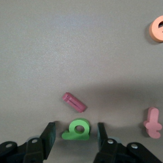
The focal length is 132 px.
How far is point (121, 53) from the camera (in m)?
0.148
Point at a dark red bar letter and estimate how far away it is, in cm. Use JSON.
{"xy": [74, 102], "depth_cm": 14.9}
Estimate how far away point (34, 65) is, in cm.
15.9
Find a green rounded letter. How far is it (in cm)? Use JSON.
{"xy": [78, 130], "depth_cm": 15.8}
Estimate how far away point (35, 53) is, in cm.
15.8
